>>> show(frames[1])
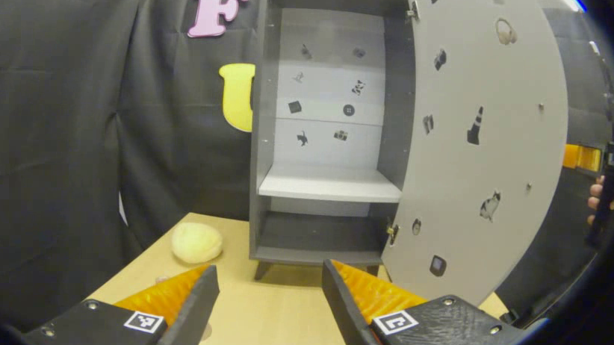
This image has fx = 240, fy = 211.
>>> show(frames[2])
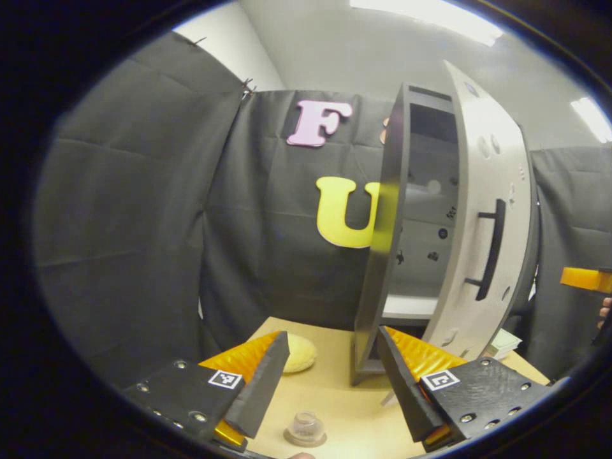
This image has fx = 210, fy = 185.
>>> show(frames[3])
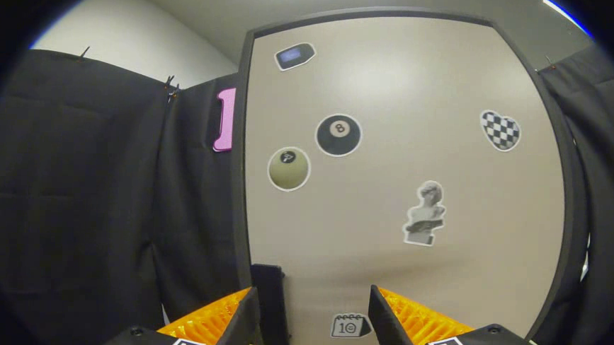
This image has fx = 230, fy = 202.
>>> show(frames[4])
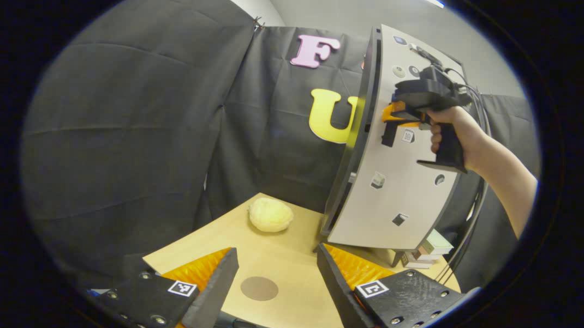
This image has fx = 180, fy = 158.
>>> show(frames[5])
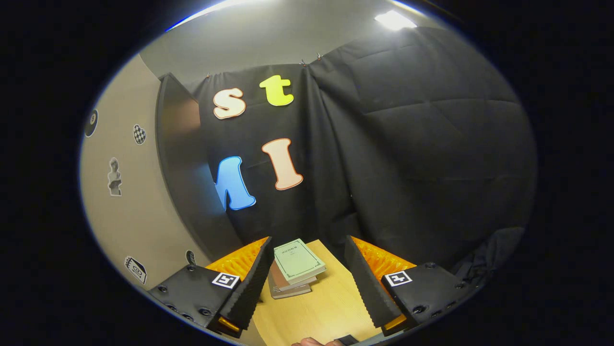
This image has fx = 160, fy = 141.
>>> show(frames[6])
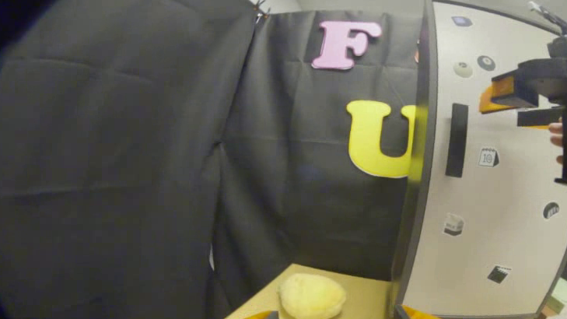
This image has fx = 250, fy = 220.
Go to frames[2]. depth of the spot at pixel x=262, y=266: 90.1 cm.
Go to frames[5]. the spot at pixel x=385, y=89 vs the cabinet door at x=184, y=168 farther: The spot at pixel x=385, y=89.
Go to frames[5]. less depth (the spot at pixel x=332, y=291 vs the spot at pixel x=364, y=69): The spot at pixel x=332, y=291.
